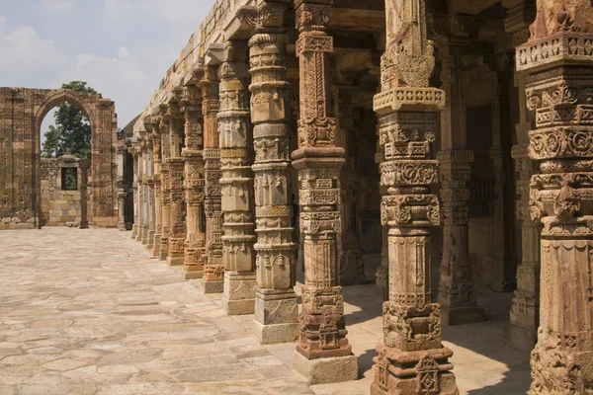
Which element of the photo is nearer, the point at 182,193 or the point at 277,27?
the point at 277,27

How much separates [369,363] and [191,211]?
26.5 ft

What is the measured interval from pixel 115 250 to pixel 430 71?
20.0m

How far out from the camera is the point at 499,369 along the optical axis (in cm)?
685

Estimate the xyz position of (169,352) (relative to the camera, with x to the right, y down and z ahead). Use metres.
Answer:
(-1.62, 1.97, 8.13)

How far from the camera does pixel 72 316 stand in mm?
10484

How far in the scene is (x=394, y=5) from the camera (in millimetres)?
5238

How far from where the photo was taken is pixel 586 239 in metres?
3.91

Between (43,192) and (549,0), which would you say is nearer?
(549,0)

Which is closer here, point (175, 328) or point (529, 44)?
point (529, 44)

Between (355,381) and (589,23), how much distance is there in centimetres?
425

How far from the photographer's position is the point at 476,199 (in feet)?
47.5

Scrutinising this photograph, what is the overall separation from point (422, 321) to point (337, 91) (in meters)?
8.80

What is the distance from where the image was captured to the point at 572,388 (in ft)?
12.7

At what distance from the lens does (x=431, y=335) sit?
5281 millimetres

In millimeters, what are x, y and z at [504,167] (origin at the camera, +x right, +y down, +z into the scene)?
(3962, -574, 12148)

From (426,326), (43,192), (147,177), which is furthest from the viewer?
(43,192)

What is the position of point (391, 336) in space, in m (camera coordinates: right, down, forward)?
(0.80, 1.17, 5.35)

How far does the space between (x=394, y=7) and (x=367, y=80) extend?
9437mm

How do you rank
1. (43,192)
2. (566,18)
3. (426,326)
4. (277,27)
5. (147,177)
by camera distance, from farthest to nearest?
1. (43,192)
2. (147,177)
3. (277,27)
4. (426,326)
5. (566,18)

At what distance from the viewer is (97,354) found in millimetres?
8055

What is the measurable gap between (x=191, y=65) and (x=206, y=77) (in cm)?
175

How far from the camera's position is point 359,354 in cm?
778
